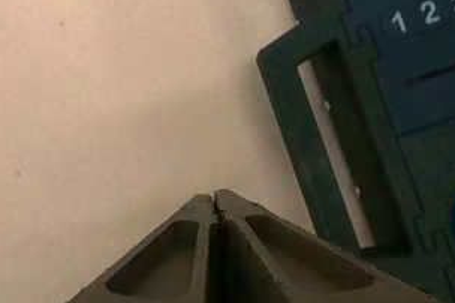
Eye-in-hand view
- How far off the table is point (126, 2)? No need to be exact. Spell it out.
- Zero centimetres
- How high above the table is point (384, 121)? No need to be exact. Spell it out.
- Nine centimetres
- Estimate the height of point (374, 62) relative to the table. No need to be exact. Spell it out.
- Nine centimetres
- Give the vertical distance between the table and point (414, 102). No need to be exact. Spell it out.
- Nine centimetres
